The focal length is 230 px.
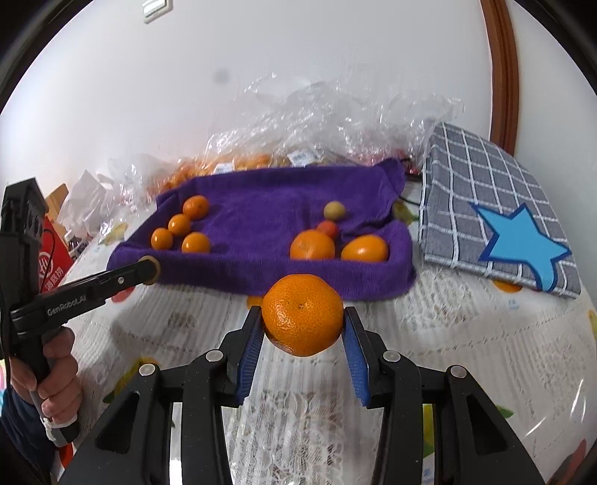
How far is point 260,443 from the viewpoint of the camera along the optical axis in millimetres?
108

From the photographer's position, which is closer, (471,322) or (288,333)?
(288,333)

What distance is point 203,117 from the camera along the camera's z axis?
440 mm

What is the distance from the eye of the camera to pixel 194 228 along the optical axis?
0.300 meters

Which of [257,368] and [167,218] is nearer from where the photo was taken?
[257,368]

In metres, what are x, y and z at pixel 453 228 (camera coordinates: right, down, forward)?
(0.163, -0.028, 0.209)

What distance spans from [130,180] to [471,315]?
0.599 meters

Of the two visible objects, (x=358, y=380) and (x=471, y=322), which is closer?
(x=358, y=380)

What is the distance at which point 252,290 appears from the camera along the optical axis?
0.659 ft

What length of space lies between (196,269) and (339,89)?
12.11 inches

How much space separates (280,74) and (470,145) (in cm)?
39.9

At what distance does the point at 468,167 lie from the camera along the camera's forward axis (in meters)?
0.269

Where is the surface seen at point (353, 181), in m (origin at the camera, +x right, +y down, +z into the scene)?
(0.072, -0.103, 0.313)

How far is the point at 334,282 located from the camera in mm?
178

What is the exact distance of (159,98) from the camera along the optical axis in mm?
400

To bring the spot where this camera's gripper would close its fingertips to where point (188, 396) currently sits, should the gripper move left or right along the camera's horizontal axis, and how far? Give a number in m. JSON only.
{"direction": "left", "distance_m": 0.035}

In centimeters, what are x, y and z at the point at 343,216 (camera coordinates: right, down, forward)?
(4.8, -4.4, 26.4)

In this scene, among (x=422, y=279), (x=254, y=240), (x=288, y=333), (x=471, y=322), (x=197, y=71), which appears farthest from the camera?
(x=197, y=71)

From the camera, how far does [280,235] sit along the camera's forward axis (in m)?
0.262

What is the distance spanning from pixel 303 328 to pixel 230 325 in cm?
11.0

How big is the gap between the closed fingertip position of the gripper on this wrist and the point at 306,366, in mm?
49

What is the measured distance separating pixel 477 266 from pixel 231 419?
242mm

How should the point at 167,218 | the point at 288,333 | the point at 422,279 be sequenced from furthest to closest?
the point at 167,218 → the point at 422,279 → the point at 288,333

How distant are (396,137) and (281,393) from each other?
0.359 meters

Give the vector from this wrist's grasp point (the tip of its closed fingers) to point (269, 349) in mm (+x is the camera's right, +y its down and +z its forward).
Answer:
(-26, 37, 35)

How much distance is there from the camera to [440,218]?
22.5 cm

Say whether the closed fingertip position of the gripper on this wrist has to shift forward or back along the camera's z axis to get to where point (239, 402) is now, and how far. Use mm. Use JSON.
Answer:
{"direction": "back", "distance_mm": 67}
